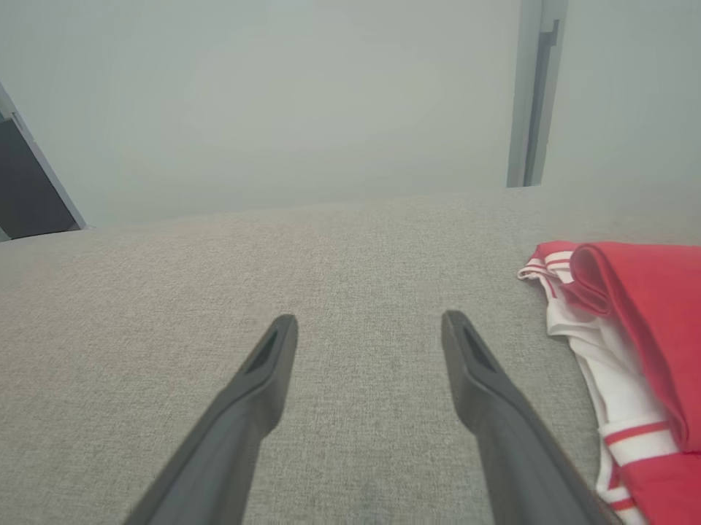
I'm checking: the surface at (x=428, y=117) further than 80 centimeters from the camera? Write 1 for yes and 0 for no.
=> 0
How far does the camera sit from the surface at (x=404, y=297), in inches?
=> Roughly 9.6 inches
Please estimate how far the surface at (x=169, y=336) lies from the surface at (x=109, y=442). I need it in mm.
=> Roughly 77 millimeters
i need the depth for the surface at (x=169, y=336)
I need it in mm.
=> Roughly 248 millimeters
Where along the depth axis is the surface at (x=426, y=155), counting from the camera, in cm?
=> Roughly 69.5 centimeters
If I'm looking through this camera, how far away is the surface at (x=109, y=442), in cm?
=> Roughly 18.6 centimeters
